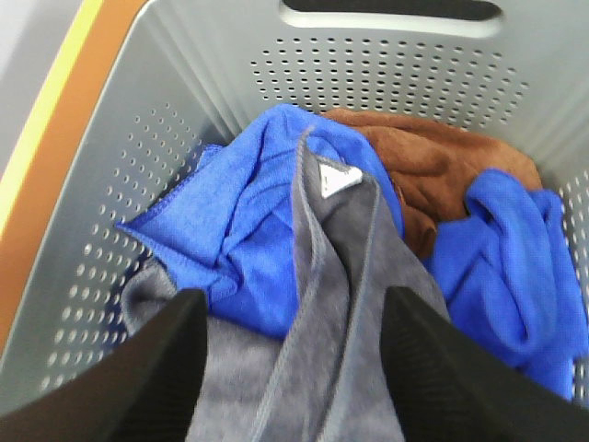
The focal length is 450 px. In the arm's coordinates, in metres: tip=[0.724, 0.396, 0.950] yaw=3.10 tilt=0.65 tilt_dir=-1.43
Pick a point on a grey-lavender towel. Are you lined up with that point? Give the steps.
Grey-lavender towel: pixel (330, 304)
Where the gripper would land if it went straight down: (317, 324)
Error right in the picture ~ 0.007 m
Error up in the picture ~ 0.009 m
Picture right, in the arm's axes = (cos(yaw), sin(yaw)) = (cos(3.10), sin(3.10)) = (-0.999, 0.042)
Picture up, in the arm's axes = (-sin(yaw), cos(yaw)) = (-0.042, -0.999)
Move = error right * picture right + error up * picture up = 0.007 * (-0.999, 0.042) + 0.009 * (-0.042, -0.999) = (-0.007, -0.009) m
New position = tip + move = (0.724, 0.396) + (-0.007, -0.009) = (0.717, 0.387) m
Distance to move = sqrt((-0.007)**2 + (-0.009)**2) = 0.011 m
Lined up (within 0.02 m)? 0.011 < 0.02, so yes
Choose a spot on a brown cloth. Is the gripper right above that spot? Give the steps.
Brown cloth: pixel (432, 166)
Where the gripper would land if it went straight down: (317, 324)
Error right in the picture ~ 0.075 m
Error up in the picture ~ 0.106 m
Picture right, in the arm's axes = (cos(yaw), sin(yaw)) = (cos(3.10), sin(3.10)) = (-0.999, 0.042)
Picture up, in the arm's axes = (-sin(yaw), cos(yaw)) = (-0.042, -0.999)
Move = error right * picture right + error up * picture up = 0.075 * (-0.999, 0.042) + 0.106 * (-0.042, -0.999) = (-0.079, -0.103) m
New position = tip + move = (0.724, 0.396) + (-0.079, -0.103) = (0.645, 0.293) m
Distance to move = sqrt((-0.079)**2 + (-0.103)**2) = 0.130 m
Lined up (within 0.02 m)? 0.130 >= 0.02, so no
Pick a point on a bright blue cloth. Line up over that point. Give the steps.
Bright blue cloth: pixel (248, 211)
Where the gripper would land if it went straight down: (317, 324)
Error right in the picture ~ -0.044 m
Error up in the picture ~ 0.066 m
Picture right, in the arm's axes = (cos(yaw), sin(yaw)) = (cos(3.10), sin(3.10)) = (-0.999, 0.042)
Picture up, in the arm's axes = (-sin(yaw), cos(yaw)) = (-0.042, -0.999)
Move = error right * picture right + error up * picture up = -0.044 * (-0.999, 0.042) + 0.066 * (-0.042, -0.999) = (0.041, -0.068) m
New position = tip + move = (0.724, 0.396) + (0.041, -0.068) = (0.765, 0.328) m
Distance to move = sqrt(0.041**2 + (-0.068)**2) = 0.079 m
Lined up to begin with (within 0.02 m)? 0.079 >= 0.02, so no
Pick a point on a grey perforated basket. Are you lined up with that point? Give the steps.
Grey perforated basket: pixel (184, 83)
Where the gripper would land if it went straight down: (317, 324)
Error right in the picture ~ -0.081 m
Error up in the picture ~ 0.142 m
Picture right, in the arm's axes = (cos(yaw), sin(yaw)) = (cos(3.10), sin(3.10)) = (-0.999, 0.042)
Picture up, in the arm's axes = (-sin(yaw), cos(yaw)) = (-0.042, -0.999)
Move = error right * picture right + error up * picture up = -0.081 * (-0.999, 0.042) + 0.142 * (-0.042, -0.999) = (0.075, -0.145) m
New position = tip + move = (0.724, 0.396) + (0.075, -0.145) = (0.799, 0.251) m
Distance to move = sqrt(0.075**2 + (-0.145)**2) = 0.163 m
Lined up (within 0.02 m)? 0.163 >= 0.02, so no
